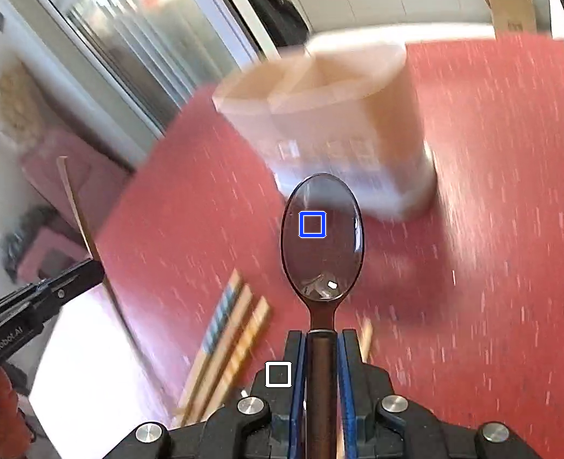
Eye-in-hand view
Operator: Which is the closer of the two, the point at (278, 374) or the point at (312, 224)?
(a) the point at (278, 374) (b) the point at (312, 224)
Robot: (a)
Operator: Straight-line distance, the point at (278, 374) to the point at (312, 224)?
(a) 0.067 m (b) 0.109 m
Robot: (a)
